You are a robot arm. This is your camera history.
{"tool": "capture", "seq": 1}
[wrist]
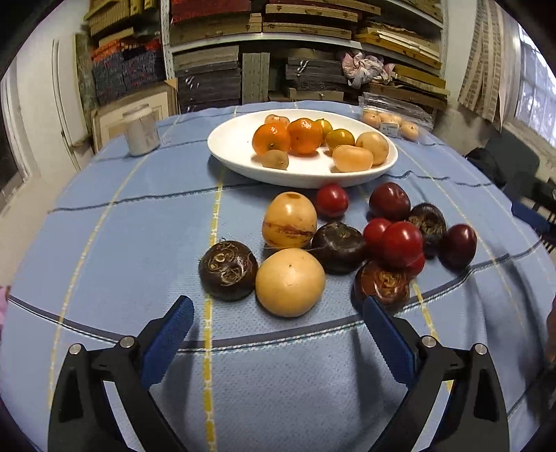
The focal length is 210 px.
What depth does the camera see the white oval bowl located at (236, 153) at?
The camera is 271 mm from the white oval bowl located at (236, 153).
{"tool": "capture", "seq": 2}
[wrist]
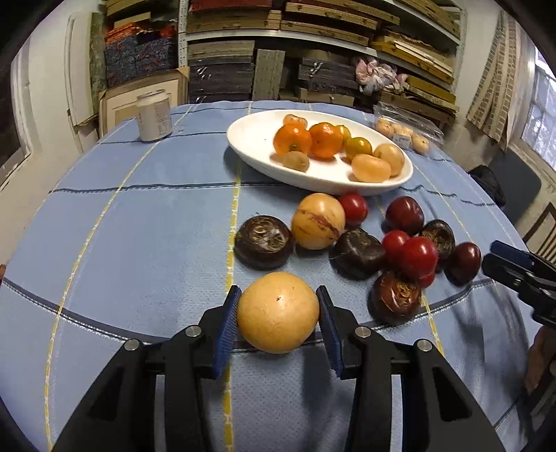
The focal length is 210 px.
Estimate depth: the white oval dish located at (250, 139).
281 mm, roughly.
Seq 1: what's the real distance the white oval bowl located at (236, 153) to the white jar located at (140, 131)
My estimate is 200 mm.
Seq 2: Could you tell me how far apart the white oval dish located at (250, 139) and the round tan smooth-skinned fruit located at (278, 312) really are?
I get 259 mm.
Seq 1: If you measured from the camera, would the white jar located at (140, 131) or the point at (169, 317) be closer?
Going with the point at (169, 317).
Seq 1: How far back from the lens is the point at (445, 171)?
292 mm.
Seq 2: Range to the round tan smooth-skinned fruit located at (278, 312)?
93 mm or so.
